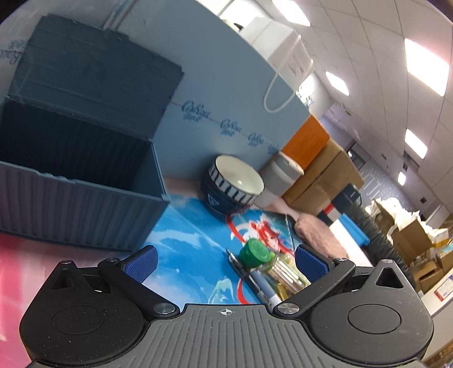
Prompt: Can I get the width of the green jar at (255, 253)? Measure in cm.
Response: 4.5 cm

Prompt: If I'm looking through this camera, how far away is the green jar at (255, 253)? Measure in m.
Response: It's 0.321 m away.

